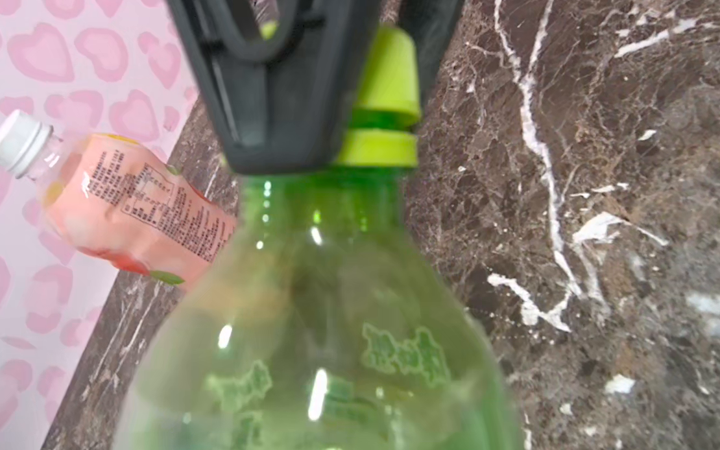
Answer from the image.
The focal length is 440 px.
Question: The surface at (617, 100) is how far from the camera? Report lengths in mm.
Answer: 261 mm

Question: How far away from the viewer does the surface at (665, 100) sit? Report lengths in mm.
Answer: 246 mm

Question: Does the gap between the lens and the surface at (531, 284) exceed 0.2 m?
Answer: yep

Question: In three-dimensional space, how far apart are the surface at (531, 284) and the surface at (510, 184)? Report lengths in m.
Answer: 0.062 m

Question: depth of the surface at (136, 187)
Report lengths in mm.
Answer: 244 mm

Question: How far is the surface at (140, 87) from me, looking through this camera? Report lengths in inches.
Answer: 23.8 in

